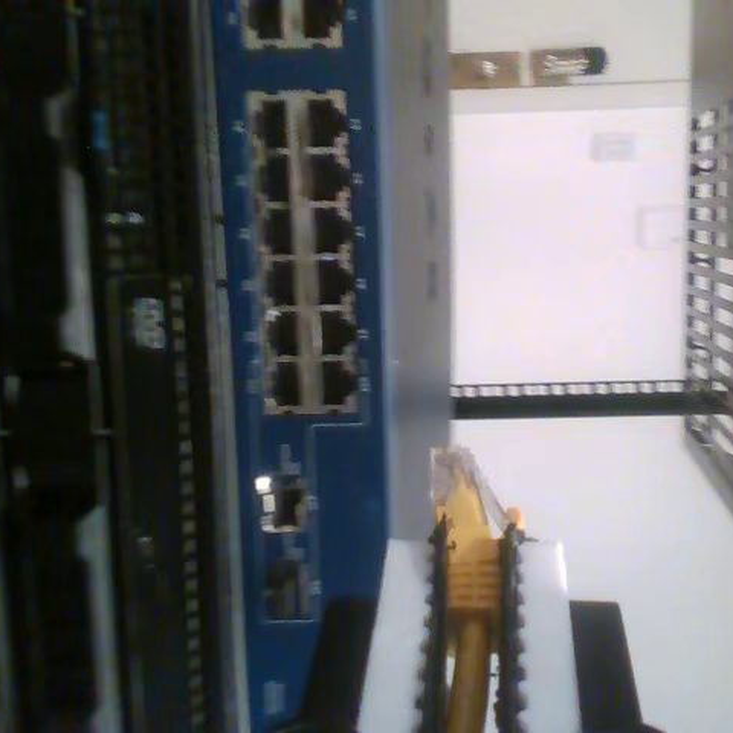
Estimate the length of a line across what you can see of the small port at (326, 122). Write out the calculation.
Actual span ≈ 1.2 cm
Opposite edges: (326, 100), (326, 145)
Span in the image = 145 - 100 = 45 px
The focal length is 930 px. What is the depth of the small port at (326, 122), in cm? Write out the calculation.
Distance from the camera = focal length × actual span / span in the image = 930 × 1.2 / 45 = 24.8 cm
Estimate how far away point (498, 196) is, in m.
2.939
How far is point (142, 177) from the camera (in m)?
0.239
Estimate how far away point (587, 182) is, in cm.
292.2
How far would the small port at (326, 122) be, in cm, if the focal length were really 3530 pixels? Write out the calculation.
Distance from the camera = focal length × actual span / span in the image = 3530 × 1.2 / 45 = 94.1 cm
